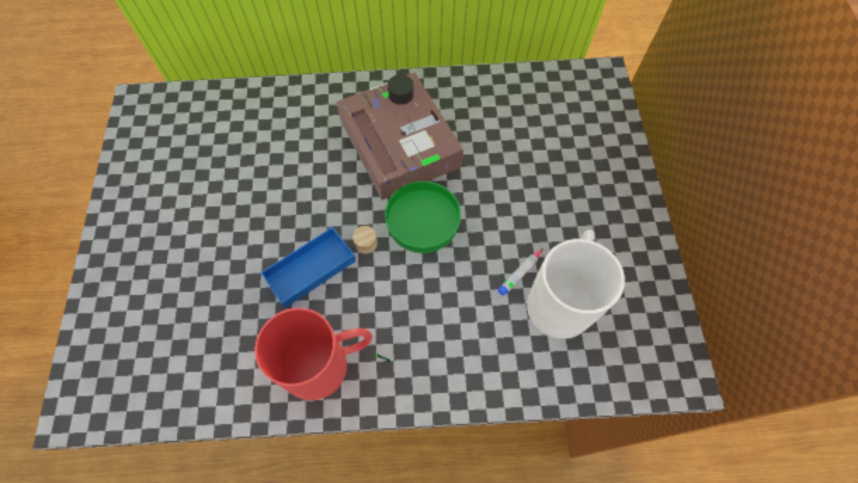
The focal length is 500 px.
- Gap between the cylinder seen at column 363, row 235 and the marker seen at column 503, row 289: 19.1cm
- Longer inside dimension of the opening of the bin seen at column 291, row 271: 12.0cm
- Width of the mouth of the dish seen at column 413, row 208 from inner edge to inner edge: 11.0cm
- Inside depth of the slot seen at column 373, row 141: 1.1cm
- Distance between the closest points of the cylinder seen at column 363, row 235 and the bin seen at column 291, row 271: 1.1cm
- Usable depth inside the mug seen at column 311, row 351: 10.7cm
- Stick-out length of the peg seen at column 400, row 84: 2.3cm
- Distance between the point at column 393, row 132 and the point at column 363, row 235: 17.4cm
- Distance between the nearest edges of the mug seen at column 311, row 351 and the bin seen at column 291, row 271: 5.2cm
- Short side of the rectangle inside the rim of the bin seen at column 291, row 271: 5.5cm
